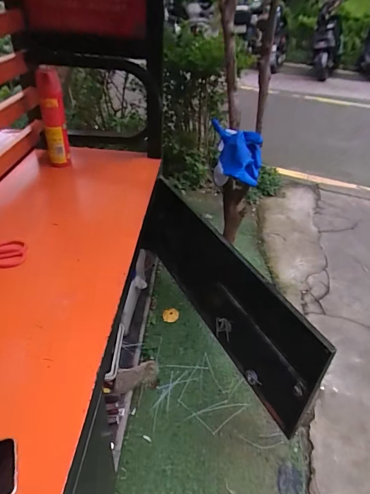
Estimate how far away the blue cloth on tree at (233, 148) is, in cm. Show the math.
Edges: (218, 120), (218, 186)
Actual size: about 16.6 cm
Size in pixels = 186 - 120 = 66 px
Focal length: about 350 px
Distance from the camera = focal length * actual size / size in pixels = 350 * 16.6 / 66 = 88.0 cm
